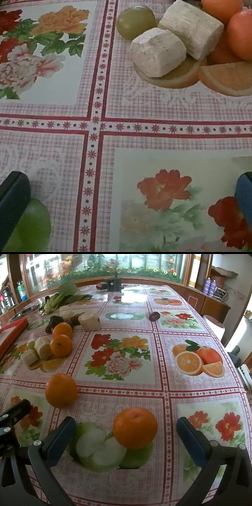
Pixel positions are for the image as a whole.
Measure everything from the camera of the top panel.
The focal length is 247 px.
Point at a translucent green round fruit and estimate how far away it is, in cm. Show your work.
Pixel: (136, 21)
Opposite edges: (117, 31), (152, 11)
Apparent span = sqrt((152 - 117)**2 + (31 - 11)**2) = 40 px
True span ~ 2.6 cm
Distance = focal length * true span / apparent span = 247 * 2.6 / 40 = 16.1 cm
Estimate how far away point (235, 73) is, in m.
0.149
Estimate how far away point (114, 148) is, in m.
0.122
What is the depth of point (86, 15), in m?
0.177
